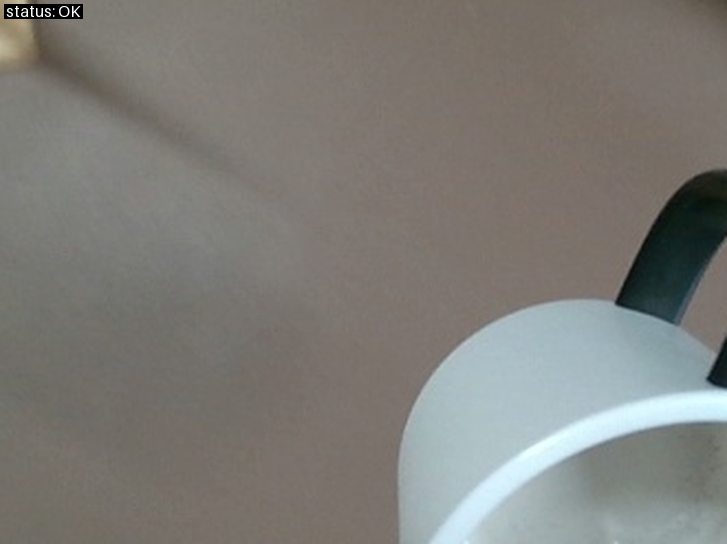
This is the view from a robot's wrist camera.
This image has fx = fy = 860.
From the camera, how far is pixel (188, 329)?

The range from the camera to pixel (188, 329) is 50 centimetres.

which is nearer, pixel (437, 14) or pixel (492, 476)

Comparing pixel (437, 14) with pixel (492, 476), the nearer to the camera is pixel (492, 476).

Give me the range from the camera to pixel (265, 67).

The depth of pixel (265, 67) is 53 centimetres.

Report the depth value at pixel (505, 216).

The estimated depth of pixel (505, 216) from the camera is 51 centimetres.

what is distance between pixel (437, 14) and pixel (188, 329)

Straight-line distance, pixel (437, 14) to pixel (188, 329): 24 centimetres.

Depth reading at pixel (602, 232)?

In this image, the depth of pixel (602, 232) is roughly 51 centimetres.

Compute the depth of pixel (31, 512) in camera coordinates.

Looking through the camera, pixel (31, 512) is about 49 centimetres away.

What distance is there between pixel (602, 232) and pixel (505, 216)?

The distance of pixel (602, 232) from pixel (505, 216) is about 6 centimetres.

